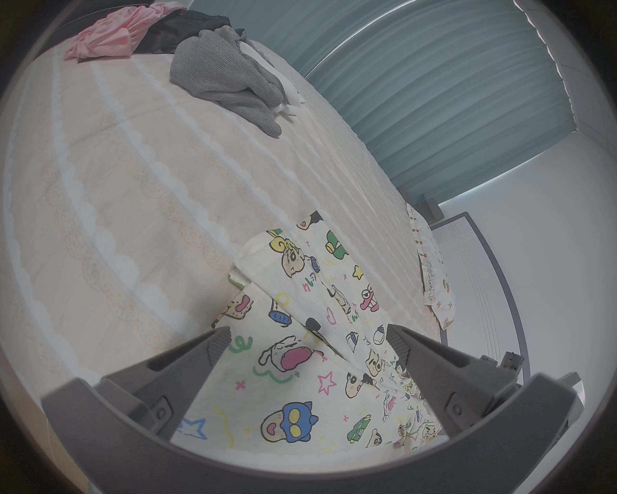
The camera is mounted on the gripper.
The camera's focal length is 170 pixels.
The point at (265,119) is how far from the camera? 23.9 cm.
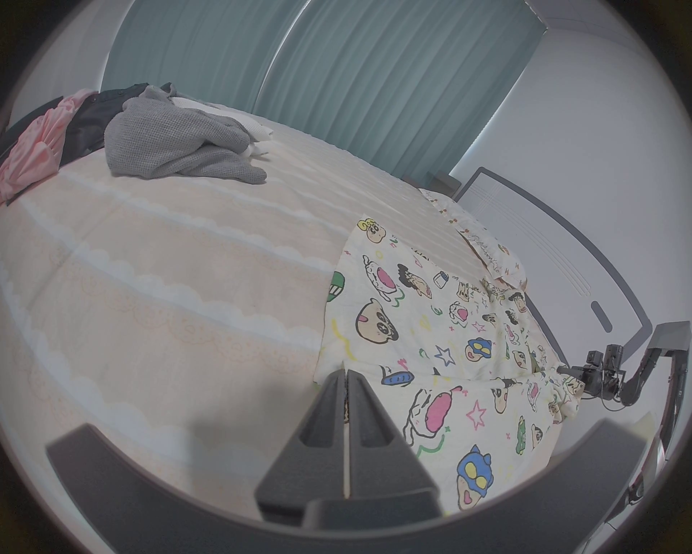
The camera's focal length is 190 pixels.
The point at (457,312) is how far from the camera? 24.5 cm.
